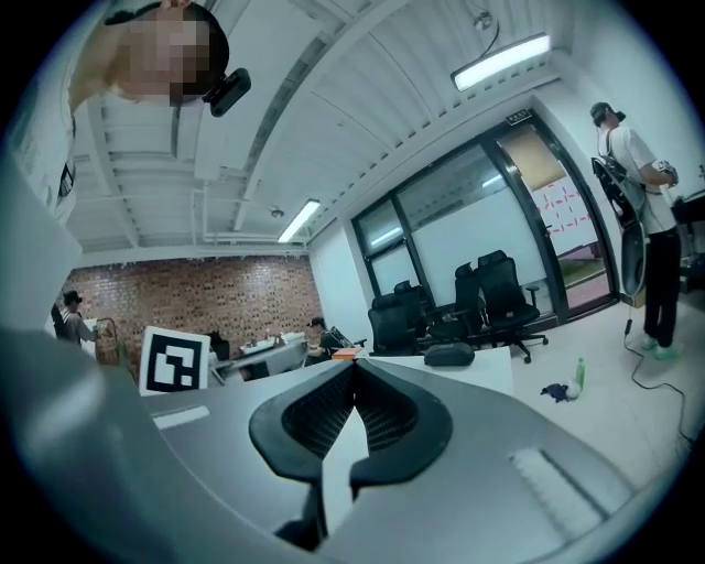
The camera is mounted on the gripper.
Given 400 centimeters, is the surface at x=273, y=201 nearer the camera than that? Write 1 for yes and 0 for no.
1
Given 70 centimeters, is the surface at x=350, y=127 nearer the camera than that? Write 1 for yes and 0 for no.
0
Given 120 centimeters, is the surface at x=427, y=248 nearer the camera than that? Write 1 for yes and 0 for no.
0
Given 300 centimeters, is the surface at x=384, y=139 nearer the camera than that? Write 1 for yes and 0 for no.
1
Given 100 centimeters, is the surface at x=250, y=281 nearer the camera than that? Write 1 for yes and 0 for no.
0
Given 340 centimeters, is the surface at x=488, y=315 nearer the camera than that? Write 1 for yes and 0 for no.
1
